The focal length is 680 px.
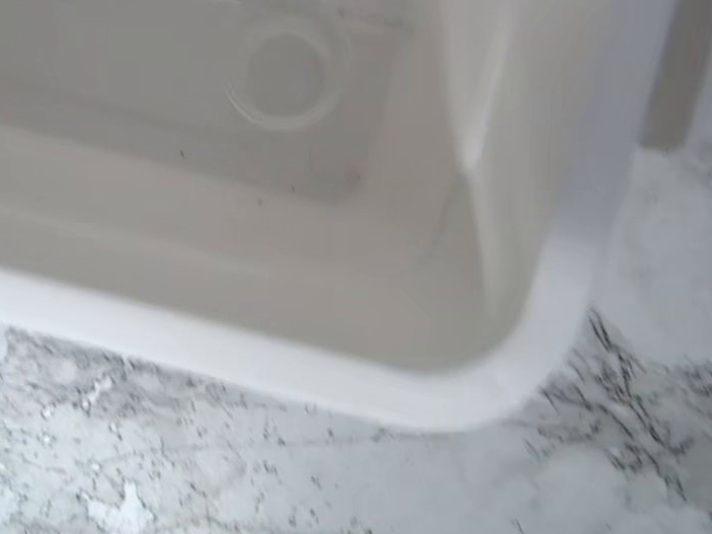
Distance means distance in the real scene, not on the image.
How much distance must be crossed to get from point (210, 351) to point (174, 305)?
1.3cm

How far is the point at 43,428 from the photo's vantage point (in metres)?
0.324

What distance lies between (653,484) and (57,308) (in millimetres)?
308

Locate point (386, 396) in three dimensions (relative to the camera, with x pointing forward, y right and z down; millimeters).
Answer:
(162, 5, 27)

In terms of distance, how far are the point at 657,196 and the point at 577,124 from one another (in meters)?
0.201

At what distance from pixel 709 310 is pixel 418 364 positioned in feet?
0.775

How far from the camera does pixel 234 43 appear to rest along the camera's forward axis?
1.003 ft

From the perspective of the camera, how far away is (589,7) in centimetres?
16.2

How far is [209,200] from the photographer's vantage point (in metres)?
0.316

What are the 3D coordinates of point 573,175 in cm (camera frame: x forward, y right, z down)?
(15.7, 4.6, -1.9)

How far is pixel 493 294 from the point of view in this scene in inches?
6.93

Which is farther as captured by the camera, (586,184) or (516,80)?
(516,80)

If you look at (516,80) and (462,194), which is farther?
(462,194)

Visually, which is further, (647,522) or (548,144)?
(647,522)

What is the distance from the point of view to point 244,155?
0.315 m

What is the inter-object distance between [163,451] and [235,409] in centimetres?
4.1

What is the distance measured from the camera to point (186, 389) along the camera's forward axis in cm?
32.9

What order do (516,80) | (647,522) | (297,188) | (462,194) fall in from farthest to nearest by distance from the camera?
(647,522), (297,188), (462,194), (516,80)

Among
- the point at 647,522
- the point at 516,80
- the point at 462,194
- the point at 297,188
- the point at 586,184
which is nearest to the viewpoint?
the point at 586,184

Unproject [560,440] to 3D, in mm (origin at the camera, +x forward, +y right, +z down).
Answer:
(352, 93, 76)

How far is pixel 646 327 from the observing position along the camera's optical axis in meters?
0.348

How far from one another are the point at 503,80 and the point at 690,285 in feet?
0.626

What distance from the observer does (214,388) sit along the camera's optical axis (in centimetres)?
33.1
